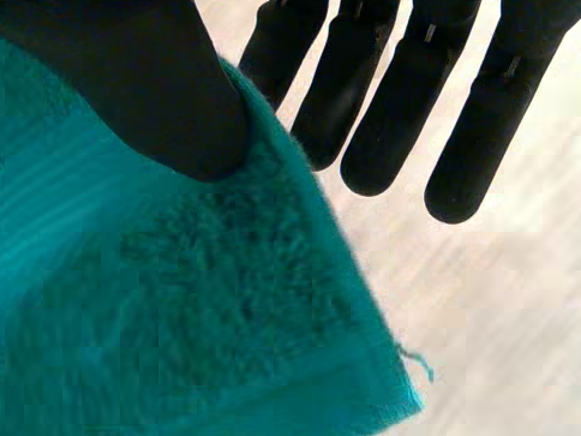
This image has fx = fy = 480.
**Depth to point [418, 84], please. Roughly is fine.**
around 0.13 m

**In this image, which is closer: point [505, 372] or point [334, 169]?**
point [505, 372]

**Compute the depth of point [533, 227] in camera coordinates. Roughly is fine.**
around 0.53 m

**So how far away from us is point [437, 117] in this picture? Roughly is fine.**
around 0.59 m

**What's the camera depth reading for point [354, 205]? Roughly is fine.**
around 0.57 m

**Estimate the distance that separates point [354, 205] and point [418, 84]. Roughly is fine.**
around 0.44 m

